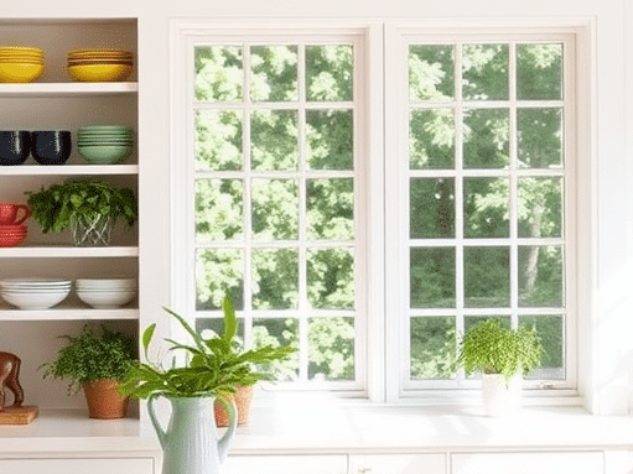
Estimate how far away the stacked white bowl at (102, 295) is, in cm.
445.3
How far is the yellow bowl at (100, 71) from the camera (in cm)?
445.3
